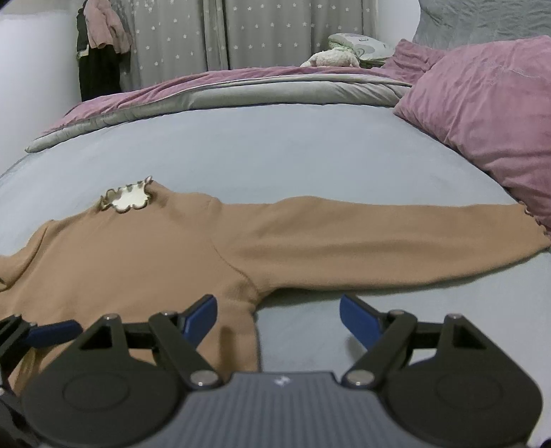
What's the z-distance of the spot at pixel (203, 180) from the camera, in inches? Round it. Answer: 15 in
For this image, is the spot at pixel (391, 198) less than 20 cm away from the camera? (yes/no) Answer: no
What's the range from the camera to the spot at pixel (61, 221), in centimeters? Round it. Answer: 29 cm
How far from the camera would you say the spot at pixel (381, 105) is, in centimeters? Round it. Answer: 75 cm
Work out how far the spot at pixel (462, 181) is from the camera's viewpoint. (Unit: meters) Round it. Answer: 0.34 m
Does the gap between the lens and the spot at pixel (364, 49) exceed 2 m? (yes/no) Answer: no
